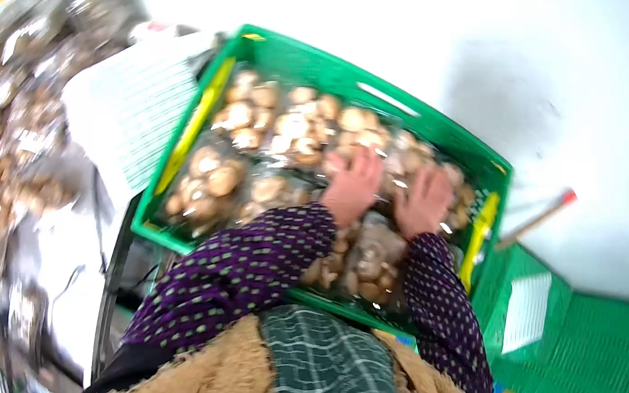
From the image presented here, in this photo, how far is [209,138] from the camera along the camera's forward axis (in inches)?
18.36

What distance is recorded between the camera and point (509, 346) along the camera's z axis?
1.230 m

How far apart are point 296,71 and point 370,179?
27.6cm

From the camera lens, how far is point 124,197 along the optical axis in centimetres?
42.2

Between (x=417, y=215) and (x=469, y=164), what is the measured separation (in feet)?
0.606

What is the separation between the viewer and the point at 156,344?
16.7 cm

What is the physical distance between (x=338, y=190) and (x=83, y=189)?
0.525m

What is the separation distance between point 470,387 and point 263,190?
0.437m

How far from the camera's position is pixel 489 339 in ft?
2.396

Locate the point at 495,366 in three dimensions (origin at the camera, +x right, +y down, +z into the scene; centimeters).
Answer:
(101.1, 89.3, 107.9)

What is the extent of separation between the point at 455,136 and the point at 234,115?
0.426 m

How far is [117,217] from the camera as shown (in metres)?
0.424

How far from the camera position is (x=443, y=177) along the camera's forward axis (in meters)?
0.520

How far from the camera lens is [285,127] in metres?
0.506

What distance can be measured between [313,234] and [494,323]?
2.678 feet

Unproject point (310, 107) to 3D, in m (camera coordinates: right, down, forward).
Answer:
(-0.007, -0.173, 0.524)

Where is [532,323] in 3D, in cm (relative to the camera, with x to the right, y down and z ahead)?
(138.4, 73.9, 121.4)

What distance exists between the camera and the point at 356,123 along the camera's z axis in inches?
20.27
